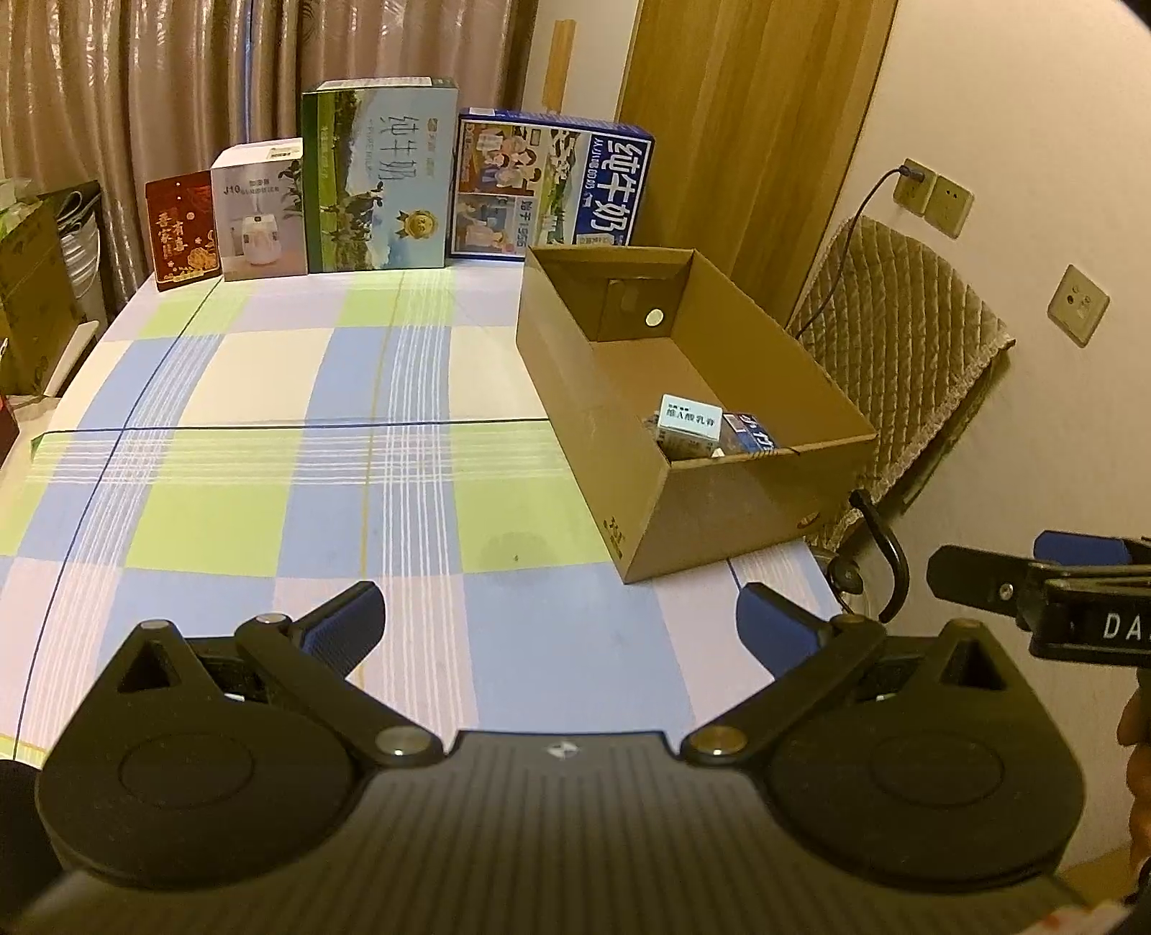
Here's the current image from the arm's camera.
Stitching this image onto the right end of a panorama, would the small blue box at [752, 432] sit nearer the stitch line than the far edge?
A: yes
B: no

B

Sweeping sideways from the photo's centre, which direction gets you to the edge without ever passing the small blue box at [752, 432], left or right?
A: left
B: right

A

